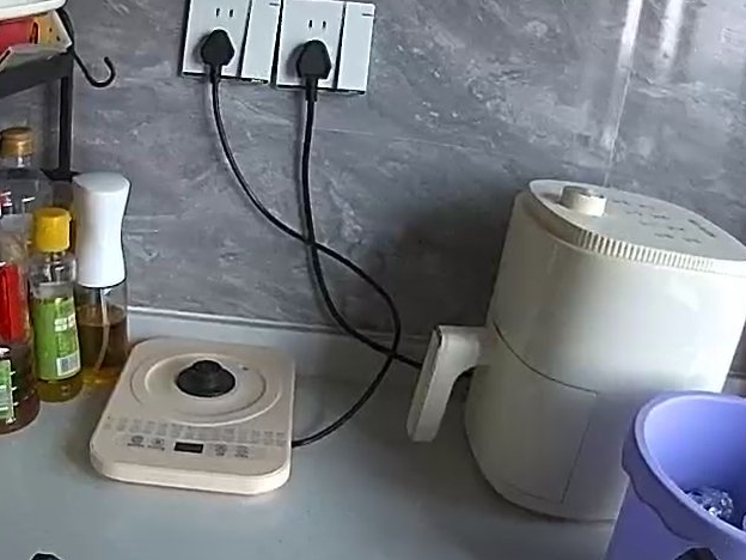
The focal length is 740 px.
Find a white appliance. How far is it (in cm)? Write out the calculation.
Pixel: (193, 415)
Opposite edges: (105, 406), (291, 424)
Apparent size = √((291 - 105)² + (424 - 406)²) = 187 px
Actual size ≈ 17.0 cm
Depth = focal length · actual size / apparent size = 740 · 17.0 / 187 = 67.3 cm
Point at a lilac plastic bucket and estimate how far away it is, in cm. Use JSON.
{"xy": [684, 443], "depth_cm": 52.2}
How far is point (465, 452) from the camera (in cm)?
70.2
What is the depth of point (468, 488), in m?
0.650
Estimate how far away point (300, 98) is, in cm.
67.2
